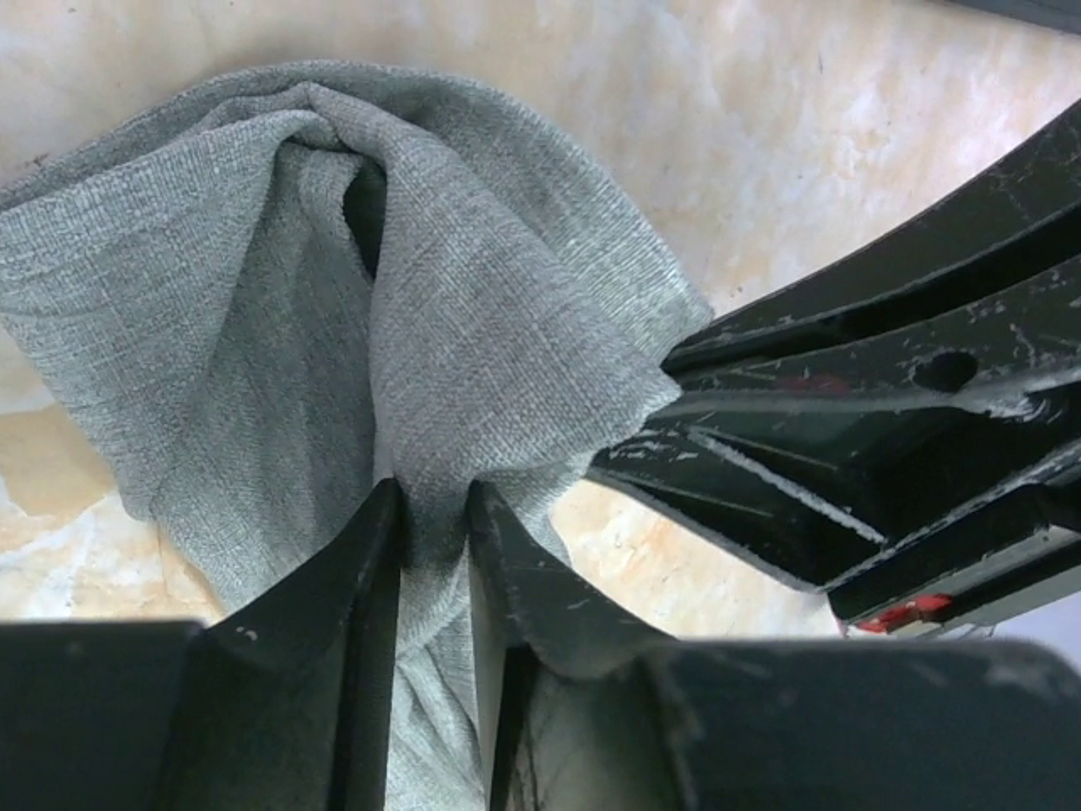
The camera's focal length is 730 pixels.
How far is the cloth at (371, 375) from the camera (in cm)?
15.2
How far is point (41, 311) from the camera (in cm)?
11.9
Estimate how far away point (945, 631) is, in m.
0.15
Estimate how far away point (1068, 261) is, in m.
0.12
